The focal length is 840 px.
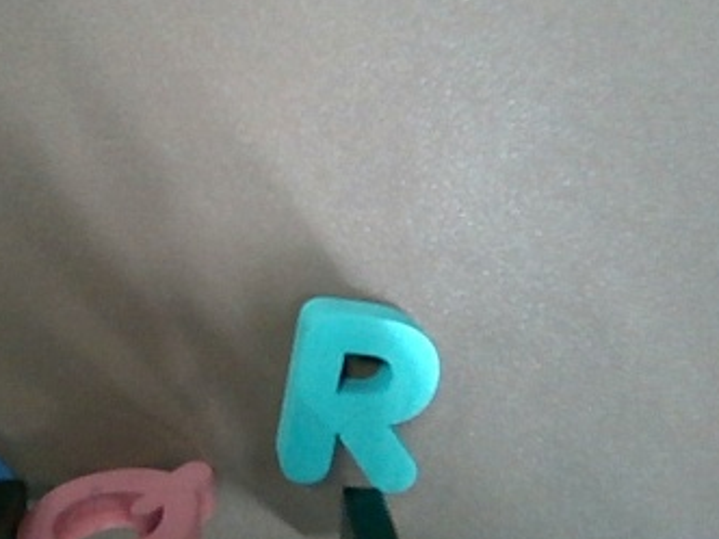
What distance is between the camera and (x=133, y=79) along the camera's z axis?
0.437 ft

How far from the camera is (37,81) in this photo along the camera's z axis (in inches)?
5.14

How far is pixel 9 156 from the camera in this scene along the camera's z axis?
0.438ft

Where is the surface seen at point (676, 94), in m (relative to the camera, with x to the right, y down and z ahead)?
(0.053, -0.030, 0.151)

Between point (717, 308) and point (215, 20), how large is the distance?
10.6 centimetres

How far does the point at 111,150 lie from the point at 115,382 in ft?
0.140

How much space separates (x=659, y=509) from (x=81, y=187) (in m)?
0.129

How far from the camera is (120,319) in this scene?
0.478 ft

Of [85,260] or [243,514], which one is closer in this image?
[85,260]

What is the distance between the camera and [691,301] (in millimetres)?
164

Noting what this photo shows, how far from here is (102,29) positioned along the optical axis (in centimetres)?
13.0

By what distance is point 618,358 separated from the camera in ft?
0.542

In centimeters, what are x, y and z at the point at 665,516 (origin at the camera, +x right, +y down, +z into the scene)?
(6.0, 4.9, 17.8)

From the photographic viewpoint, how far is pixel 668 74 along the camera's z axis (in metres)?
0.149

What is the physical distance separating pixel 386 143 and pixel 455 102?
0.013 m

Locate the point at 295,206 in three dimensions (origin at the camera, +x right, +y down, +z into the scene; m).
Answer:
(-0.011, -0.011, 0.145)

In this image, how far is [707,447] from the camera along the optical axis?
6.88 inches

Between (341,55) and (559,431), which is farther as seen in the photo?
(559,431)

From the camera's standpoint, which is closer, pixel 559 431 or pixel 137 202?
pixel 137 202

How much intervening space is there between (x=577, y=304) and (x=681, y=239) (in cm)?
2.1

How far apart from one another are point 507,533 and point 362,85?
0.094 metres
